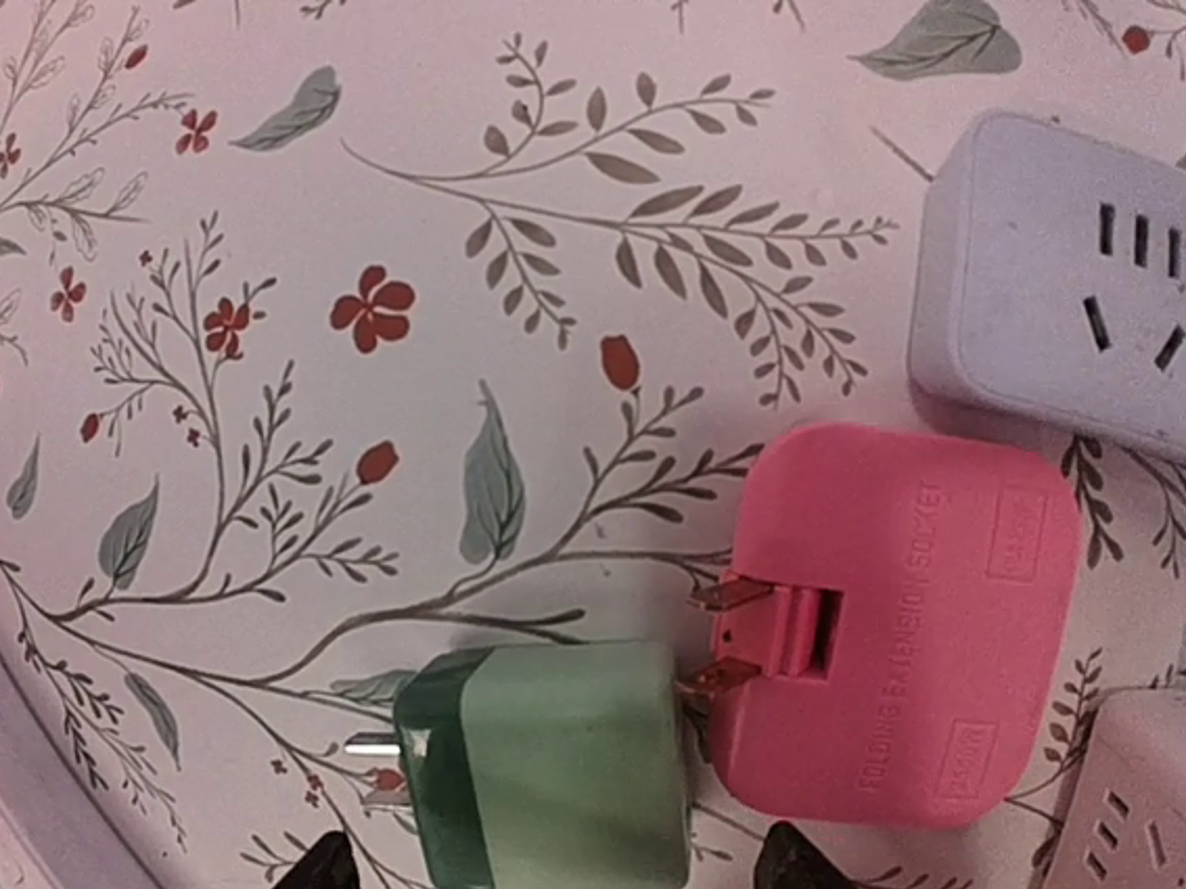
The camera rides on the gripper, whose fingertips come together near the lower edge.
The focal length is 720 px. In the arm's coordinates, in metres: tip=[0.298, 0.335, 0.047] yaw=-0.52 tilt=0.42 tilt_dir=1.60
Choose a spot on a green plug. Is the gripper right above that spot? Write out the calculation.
Green plug: pixel (544, 798)
Where the gripper would land: (569, 833)
Gap right in the image ≈ -0.003 m
Gap up in the image ≈ 0.006 m
Image right, in the arm's axes = (cos(yaw), sin(yaw)) = (cos(-0.52), sin(-0.52)) = (0.868, -0.497)
Image up, in the arm's axes = (-sin(yaw), cos(yaw)) = (0.497, 0.868)
Move = gap right × image right + gap up × image up = -0.003 × (0.868, -0.497) + 0.006 × (0.497, 0.868) = (0.000, 0.007) m
New position = tip + move = (0.298, 0.335) + (0.000, 0.007) = (0.298, 0.342) m
Distance to move = √(0.000² + 0.007²) = 0.007 m
Lined up (within 0.02 m)? 0.007 < 0.02, so yes
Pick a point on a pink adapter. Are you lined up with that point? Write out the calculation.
Pink adapter: pixel (900, 630)
Where the gripper would land: (569, 833)
Gap right in the image ≈ 0.050 m
Gap up in the image ≈ 0.031 m
Image right, in the arm's axes = (cos(yaw), sin(yaw)) = (cos(-0.52), sin(-0.52)) = (0.868, -0.497)
Image up, in the arm's axes = (-sin(yaw), cos(yaw)) = (0.497, 0.868)
Move = gap right × image right + gap up × image up = 0.050 × (0.868, -0.497) + 0.031 × (0.497, 0.868) = (0.059, 0.002) m
New position = tip + move = (0.298, 0.335) + (0.059, 0.002) = (0.357, 0.337) m
Distance to move = √(0.059² + 0.002²) = 0.059 m
Lined up (within 0.02 m)? 0.059 ≥ 0.02, so no
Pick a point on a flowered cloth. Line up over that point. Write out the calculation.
Flowered cloth: pixel (503, 254)
Where the gripper would land: (569, 833)
Gap right in the image ≈ -0.016 m
Gap up in the image ≈ 0.094 m
Image right, in the arm's axes = (cos(yaw), sin(yaw)) = (cos(-0.52), sin(-0.52)) = (0.868, -0.497)
Image up, in the arm's axes = (-sin(yaw), cos(yaw)) = (0.497, 0.868)
Move = gap right × image right + gap up × image up = -0.016 × (0.868, -0.497) + 0.094 × (0.497, 0.868) = (0.033, 0.090) m
New position = tip + move = (0.298, 0.335) + (0.033, 0.090) = (0.331, 0.425) m
Distance to move = √(0.033² + 0.090²) = 0.096 m
Already lined up (within 0.02 m)? 0.096 ≥ 0.02, so no
